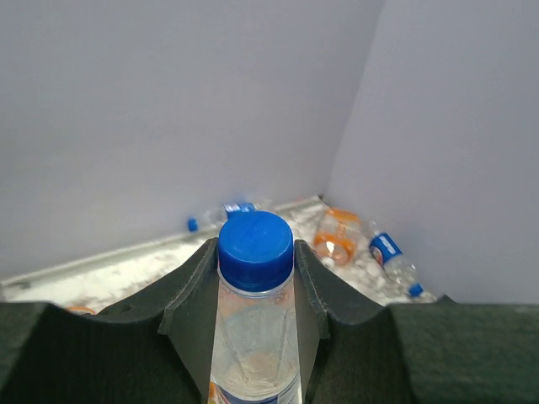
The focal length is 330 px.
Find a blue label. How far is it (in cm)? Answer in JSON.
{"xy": [382, 247], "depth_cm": 82.7}
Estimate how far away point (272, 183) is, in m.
0.907
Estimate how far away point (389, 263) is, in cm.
80.6
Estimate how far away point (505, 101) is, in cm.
61.2
